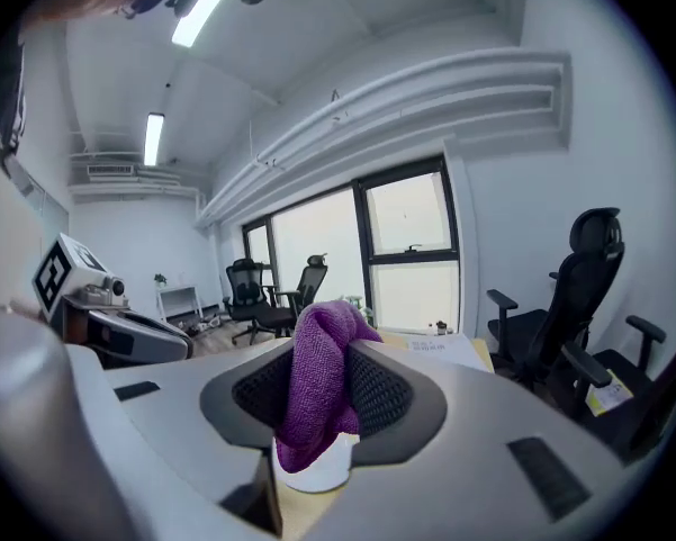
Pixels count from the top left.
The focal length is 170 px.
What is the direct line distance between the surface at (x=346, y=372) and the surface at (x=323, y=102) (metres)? 2.14
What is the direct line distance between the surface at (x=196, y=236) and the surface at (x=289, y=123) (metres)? 3.18
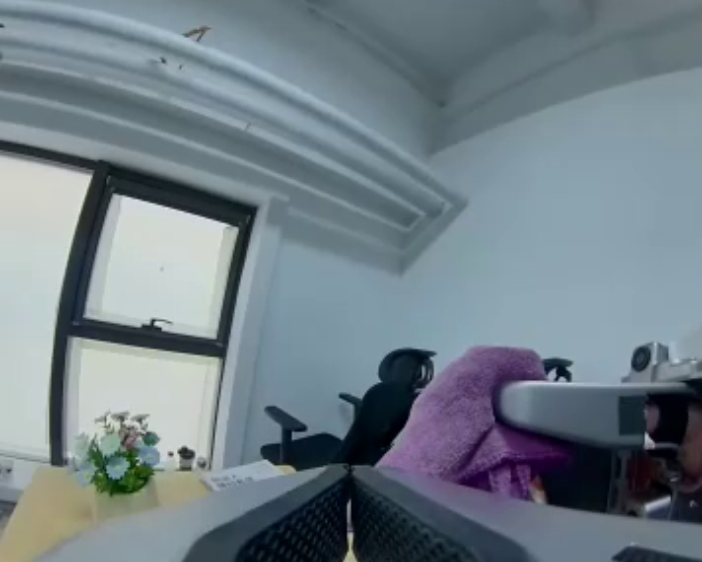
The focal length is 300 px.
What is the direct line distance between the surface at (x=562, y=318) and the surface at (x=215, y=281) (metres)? 1.86
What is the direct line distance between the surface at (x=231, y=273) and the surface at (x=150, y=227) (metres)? 0.55
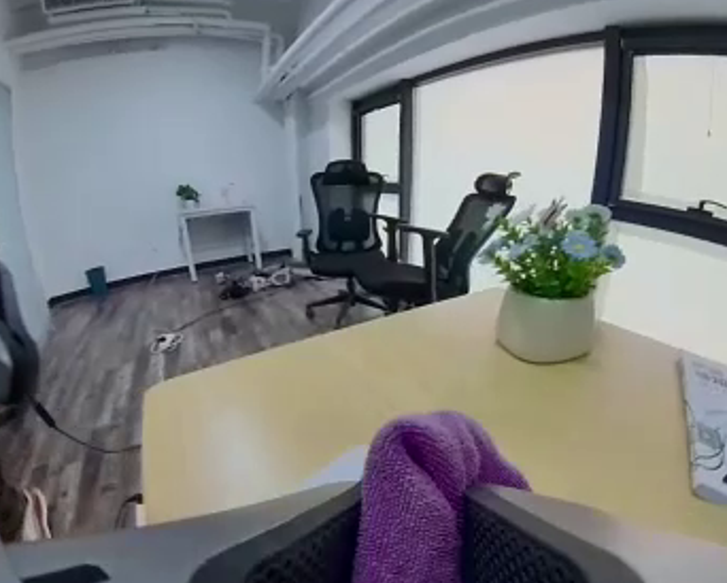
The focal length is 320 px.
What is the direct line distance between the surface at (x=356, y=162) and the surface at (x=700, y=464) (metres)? 2.47
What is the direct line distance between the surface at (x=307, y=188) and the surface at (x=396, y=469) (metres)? 4.04
